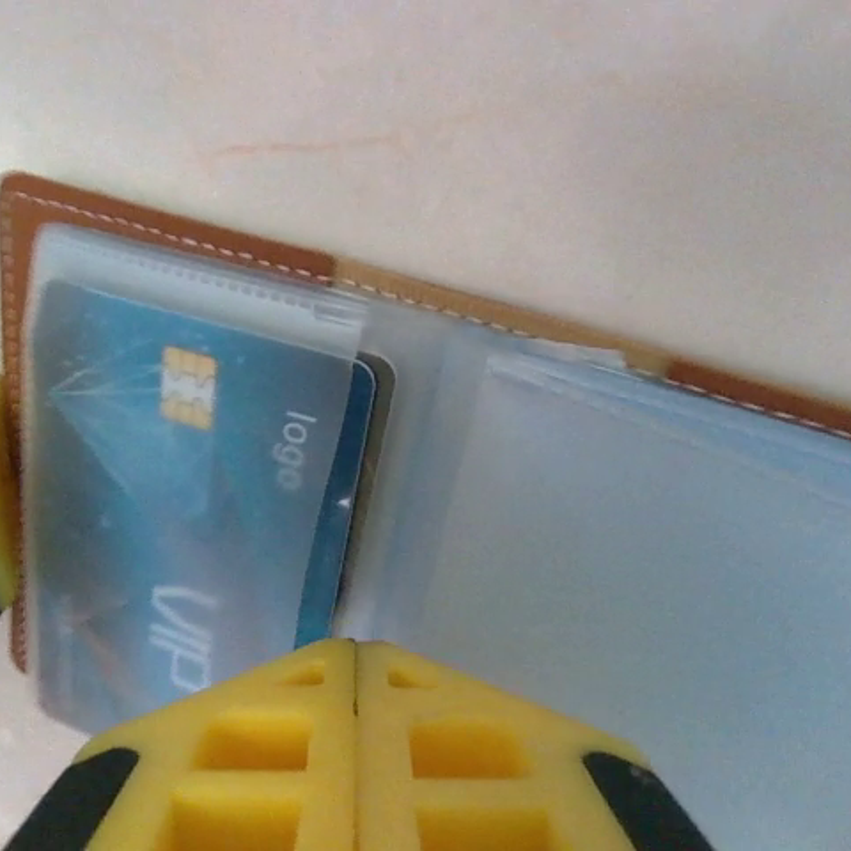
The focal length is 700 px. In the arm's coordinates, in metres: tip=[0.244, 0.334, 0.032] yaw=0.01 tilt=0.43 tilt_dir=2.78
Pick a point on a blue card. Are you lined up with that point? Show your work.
Blue card: pixel (211, 479)
Spot straight below the gripper: (397, 615)
Gap right in the picture: about -0.026 m
Gap up in the picture: about 0.022 m
Picture right, in the arm's axes = (cos(yaw), sin(yaw)) = (cos(0.01), sin(0.01)) = (1.000, 0.010)
Picture up, in the arm's axes = (-sin(yaw), cos(yaw)) = (-0.010, 1.000)
Move = gap right * picture right + gap up * picture up = -0.026 * (1.000, 0.010) + 0.022 * (-0.010, 1.000) = (-0.026, 0.022) m
New position = tip + move = (0.244, 0.334) + (-0.026, 0.022) = (0.218, 0.356) m
Length of the move = sqrt((-0.026)^2 + 0.022^2) = 0.034 m
Lined up (within 0.02 m)? 0.034 >= 0.02, so no
